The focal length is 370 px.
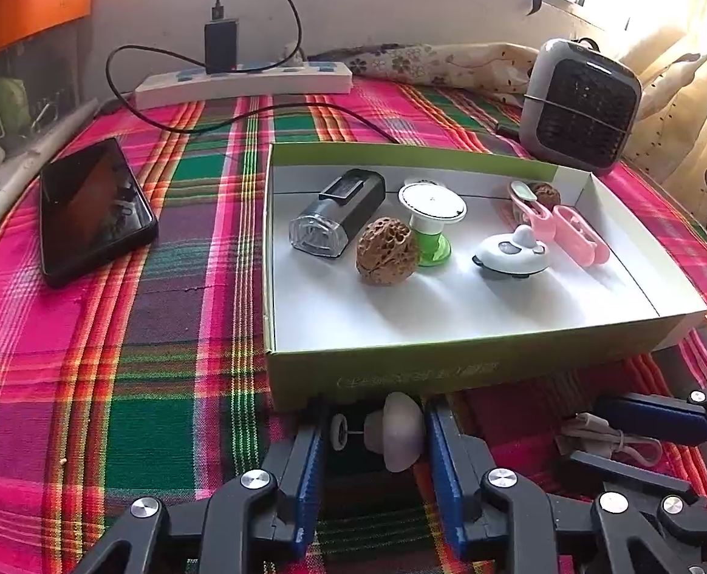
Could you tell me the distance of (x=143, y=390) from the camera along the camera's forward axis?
12.8 cm

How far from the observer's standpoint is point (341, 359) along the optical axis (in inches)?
4.20

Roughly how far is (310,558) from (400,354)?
72 millimetres

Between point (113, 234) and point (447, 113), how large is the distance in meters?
0.371

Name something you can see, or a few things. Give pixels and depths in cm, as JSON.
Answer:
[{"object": "plaid worktop", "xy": [73, 386], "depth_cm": 12.3}]

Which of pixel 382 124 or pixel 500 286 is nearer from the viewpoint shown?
pixel 500 286

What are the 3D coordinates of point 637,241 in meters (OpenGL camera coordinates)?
(0.197, 0.036, -0.205)

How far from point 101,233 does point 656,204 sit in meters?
0.540

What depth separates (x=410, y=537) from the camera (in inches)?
3.99

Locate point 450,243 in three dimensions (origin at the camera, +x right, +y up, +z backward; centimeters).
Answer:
(5.5, 2.5, -20.7)

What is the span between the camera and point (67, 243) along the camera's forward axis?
16.9 centimetres

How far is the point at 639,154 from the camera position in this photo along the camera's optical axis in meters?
0.608

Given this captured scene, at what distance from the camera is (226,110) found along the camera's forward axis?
0.344 metres

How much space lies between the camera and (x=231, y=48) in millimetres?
351

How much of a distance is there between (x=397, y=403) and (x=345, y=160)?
153 millimetres

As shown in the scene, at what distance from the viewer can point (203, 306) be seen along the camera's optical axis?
161 millimetres

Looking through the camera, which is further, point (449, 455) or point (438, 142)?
point (438, 142)

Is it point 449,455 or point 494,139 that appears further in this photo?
point 494,139
